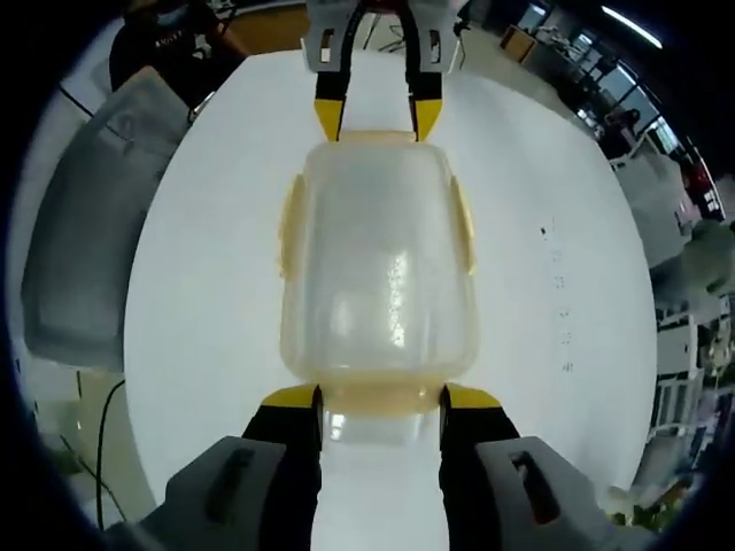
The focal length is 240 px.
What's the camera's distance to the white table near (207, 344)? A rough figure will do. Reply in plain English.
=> That's 8 in.
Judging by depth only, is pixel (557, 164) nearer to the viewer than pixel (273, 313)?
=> No.
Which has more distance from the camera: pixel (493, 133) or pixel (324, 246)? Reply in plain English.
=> My answer is pixel (493, 133).
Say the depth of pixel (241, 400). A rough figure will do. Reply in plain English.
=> I'd say 8 in.
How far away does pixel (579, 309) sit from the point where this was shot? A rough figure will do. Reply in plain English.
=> The camera is 11 in from pixel (579, 309).
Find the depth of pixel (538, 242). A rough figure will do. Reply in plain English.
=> 12 in, roughly.
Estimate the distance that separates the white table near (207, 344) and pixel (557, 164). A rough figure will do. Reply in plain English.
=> roughly 27 in
